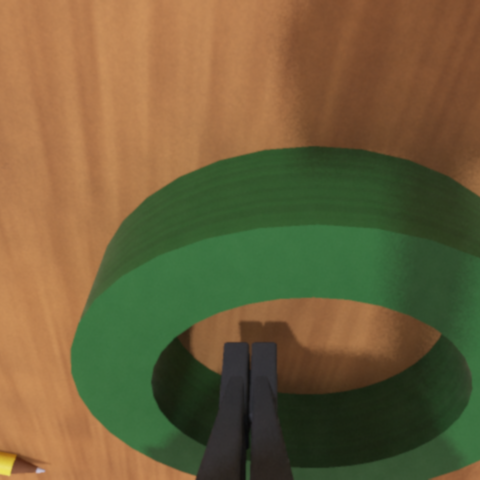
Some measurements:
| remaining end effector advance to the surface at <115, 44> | 1.4 centimetres |
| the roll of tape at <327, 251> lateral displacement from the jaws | right 1.4 centimetres |
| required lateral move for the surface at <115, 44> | left |
